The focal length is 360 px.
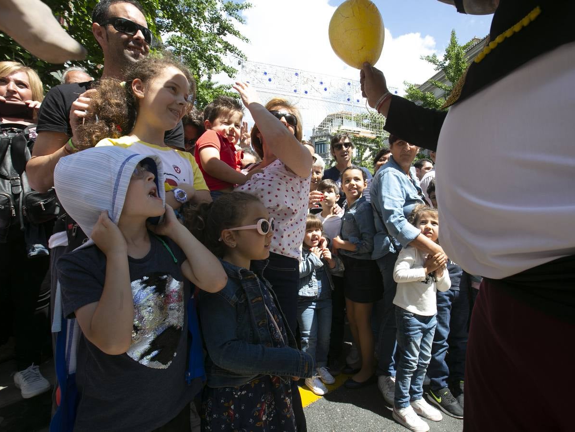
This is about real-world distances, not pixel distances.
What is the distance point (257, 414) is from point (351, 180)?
99.1 inches

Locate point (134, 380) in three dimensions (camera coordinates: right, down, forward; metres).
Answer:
(-0.52, 0.56, 1.24)

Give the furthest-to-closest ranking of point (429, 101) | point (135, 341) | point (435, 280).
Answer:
point (429, 101) > point (435, 280) > point (135, 341)

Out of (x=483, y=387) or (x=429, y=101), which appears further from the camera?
(x=429, y=101)

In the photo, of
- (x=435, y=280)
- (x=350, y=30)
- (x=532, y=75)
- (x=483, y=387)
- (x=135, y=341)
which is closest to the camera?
(x=532, y=75)

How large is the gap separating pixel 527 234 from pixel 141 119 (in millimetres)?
1520

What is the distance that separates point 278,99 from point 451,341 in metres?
2.46

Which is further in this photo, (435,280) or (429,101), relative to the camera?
(429,101)

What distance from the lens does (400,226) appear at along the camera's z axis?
2.69m

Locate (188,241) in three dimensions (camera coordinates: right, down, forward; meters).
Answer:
(-0.38, 0.10, 1.38)

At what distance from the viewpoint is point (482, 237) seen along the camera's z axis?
846 millimetres

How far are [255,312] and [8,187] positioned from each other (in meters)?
1.90

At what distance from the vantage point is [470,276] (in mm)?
3076

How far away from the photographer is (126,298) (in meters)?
1.13

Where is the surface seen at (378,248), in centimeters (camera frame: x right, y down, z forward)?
(77, 28, 301)

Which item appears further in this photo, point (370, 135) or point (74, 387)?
point (370, 135)

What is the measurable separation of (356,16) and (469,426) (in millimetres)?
1579

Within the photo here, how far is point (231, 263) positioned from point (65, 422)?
30.6 inches

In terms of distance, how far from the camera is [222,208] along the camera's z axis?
5.33 feet

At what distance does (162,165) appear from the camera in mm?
1383

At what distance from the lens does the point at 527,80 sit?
0.74m

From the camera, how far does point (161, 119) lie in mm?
1592

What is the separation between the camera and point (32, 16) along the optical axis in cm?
83
